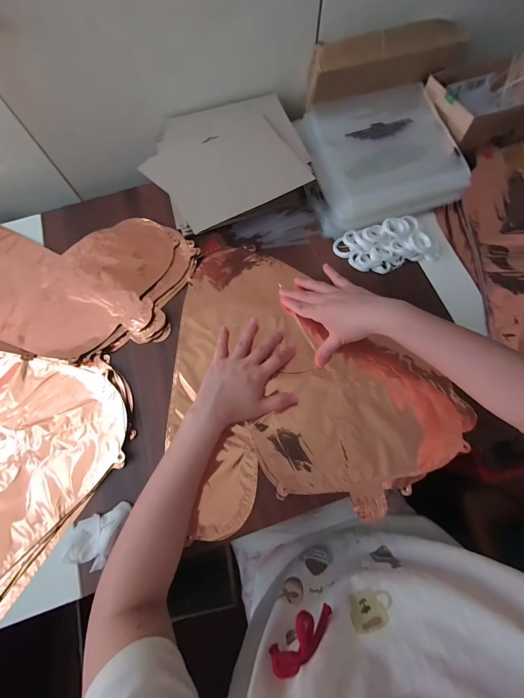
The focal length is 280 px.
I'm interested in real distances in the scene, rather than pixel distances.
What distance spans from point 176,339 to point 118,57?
1.470ft

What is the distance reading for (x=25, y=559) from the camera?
1.071 ft

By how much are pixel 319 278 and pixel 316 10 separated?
14.83 inches

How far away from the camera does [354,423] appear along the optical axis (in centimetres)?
37.1

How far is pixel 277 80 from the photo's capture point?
46.9 cm

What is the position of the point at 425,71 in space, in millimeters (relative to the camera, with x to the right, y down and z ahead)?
(265, -451, 462)

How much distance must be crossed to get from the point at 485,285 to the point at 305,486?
389mm

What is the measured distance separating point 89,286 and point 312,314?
1.121ft

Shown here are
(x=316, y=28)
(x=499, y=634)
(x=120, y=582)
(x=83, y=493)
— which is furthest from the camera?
(x=316, y=28)

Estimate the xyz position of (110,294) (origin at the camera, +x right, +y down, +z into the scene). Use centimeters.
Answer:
(-22.9, -8.2, 42.9)

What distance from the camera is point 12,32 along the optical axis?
355mm

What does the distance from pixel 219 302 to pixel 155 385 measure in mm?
151

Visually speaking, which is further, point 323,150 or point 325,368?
point 323,150

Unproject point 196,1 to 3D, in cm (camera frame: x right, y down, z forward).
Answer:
(-9.4, -49.8, 40.7)

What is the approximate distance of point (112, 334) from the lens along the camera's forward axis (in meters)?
0.412

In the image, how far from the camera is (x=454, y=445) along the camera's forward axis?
35.8 cm

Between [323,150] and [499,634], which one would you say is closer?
[499,634]

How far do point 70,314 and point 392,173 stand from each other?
0.538m

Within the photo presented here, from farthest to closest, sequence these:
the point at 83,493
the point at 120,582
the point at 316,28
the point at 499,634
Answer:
the point at 316,28
the point at 83,493
the point at 120,582
the point at 499,634

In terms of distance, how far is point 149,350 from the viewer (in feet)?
1.339

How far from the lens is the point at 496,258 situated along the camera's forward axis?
42.7 centimetres

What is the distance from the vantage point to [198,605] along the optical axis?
69.8cm
